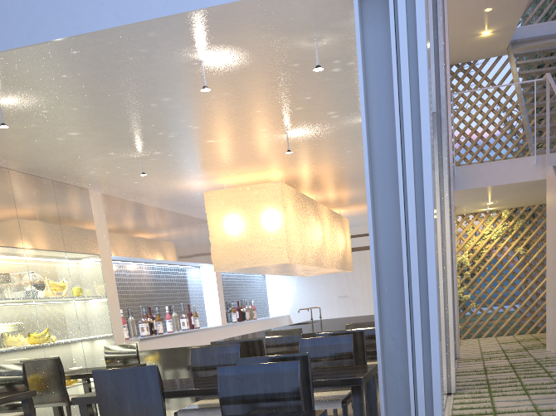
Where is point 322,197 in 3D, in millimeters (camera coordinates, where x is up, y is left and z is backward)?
(60, -312, -5228)

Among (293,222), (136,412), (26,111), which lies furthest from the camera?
(293,222)

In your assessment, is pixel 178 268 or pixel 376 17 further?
pixel 178 268

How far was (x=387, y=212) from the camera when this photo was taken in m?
1.87

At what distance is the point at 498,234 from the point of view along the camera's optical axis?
7.31m

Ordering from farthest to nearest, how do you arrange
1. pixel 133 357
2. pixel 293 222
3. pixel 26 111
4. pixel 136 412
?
1. pixel 293 222
2. pixel 133 357
3. pixel 26 111
4. pixel 136 412

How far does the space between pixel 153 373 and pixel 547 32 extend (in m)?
6.30

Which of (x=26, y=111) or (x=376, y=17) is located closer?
(x=376, y=17)

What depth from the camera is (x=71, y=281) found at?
12.1ft

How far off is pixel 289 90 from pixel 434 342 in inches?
47.7

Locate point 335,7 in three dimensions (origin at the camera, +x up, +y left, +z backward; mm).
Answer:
(455, -146, -2026)

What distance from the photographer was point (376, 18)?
1920 millimetres

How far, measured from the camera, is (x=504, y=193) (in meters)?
6.01

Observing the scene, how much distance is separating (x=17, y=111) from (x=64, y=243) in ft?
3.98

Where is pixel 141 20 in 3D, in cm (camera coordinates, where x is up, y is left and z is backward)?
(41, 33, -200)

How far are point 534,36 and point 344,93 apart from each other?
491 cm

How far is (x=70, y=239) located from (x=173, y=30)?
1.97 meters

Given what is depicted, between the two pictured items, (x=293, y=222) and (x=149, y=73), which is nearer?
(x=149, y=73)

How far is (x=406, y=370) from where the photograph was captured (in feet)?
5.94

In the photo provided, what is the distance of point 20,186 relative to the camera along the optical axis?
136 inches

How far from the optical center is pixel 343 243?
5802 mm

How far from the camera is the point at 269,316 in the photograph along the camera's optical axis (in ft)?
25.0

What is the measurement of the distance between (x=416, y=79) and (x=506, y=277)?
19.0 ft
